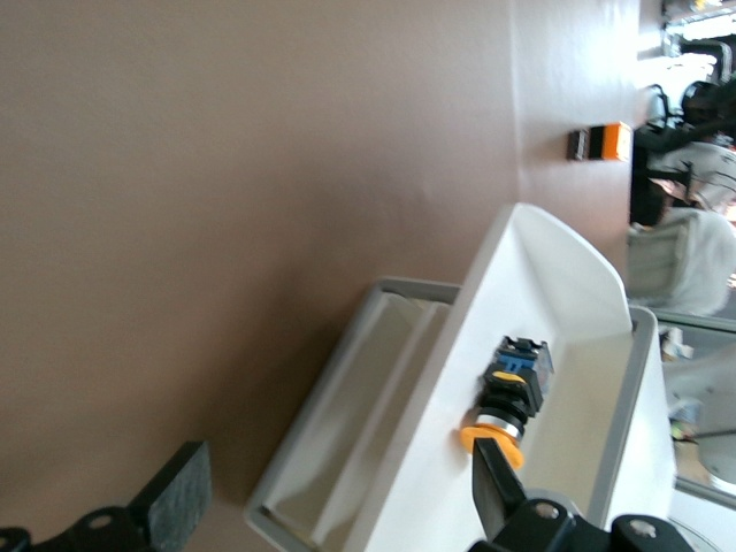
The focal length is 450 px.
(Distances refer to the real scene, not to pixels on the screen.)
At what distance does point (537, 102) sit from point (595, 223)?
489 mm

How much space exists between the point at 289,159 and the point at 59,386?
253mm

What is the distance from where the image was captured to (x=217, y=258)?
0.368 m

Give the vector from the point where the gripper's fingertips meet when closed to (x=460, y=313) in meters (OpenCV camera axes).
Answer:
(0.062, -0.043, 0.096)

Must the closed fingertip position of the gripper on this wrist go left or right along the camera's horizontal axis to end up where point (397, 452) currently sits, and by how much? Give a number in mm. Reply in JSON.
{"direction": "right", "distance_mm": 23}

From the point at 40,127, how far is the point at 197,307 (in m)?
0.159

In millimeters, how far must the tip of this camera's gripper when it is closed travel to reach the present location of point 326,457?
306

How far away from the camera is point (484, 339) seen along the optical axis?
0.278 metres

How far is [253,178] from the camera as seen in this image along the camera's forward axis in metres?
0.384

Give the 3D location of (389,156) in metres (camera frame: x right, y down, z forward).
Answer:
(0.020, -0.143, 0.514)

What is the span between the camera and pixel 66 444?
0.301 m

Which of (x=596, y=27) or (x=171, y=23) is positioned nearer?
(x=171, y=23)

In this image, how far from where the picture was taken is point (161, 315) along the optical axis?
0.339m

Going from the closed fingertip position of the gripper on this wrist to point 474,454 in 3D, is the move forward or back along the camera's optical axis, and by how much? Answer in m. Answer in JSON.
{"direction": "back", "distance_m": 0.023}

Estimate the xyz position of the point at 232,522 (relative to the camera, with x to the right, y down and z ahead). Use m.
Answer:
(-0.129, 0.225, 0.411)

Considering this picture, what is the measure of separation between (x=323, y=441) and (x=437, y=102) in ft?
1.411

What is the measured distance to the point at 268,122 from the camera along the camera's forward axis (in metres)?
0.388

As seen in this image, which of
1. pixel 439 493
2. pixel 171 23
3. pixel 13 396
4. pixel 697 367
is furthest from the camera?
pixel 697 367

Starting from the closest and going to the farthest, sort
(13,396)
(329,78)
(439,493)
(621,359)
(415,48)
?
(439,493)
(13,396)
(621,359)
(329,78)
(415,48)

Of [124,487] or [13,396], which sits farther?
[124,487]

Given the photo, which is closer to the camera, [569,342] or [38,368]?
[38,368]

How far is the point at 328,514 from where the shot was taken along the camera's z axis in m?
0.375

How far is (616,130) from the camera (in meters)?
0.984

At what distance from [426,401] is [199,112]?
0.896 feet

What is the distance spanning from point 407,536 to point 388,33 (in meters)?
0.479

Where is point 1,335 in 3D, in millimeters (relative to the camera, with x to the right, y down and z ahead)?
(-224, 33, 267)

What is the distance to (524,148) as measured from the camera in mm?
783
